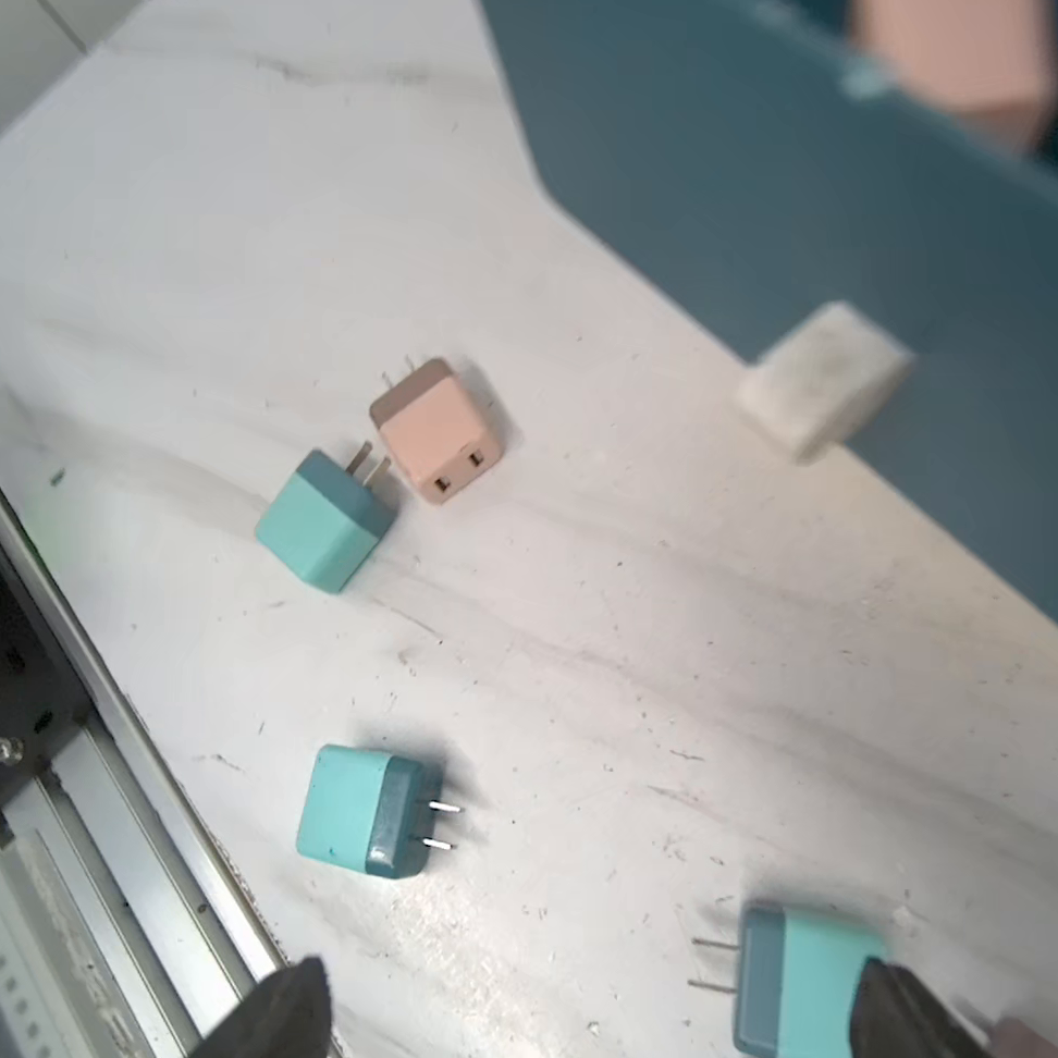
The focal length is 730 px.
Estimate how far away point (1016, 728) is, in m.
0.264
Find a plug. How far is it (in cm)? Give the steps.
Pixel: (323, 523)
Endpoints: (290, 477), (376, 544)
Size in pixels = sqrt((376 - 290)**2 + (544 - 477)**2) = 109 px
Real size ~ 4.5 cm
Distance from the camera = focal length * real size / size in pixels = 730 * 4.5 / 109 = 30.1 cm
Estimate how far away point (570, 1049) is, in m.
0.264
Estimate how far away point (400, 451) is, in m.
0.314
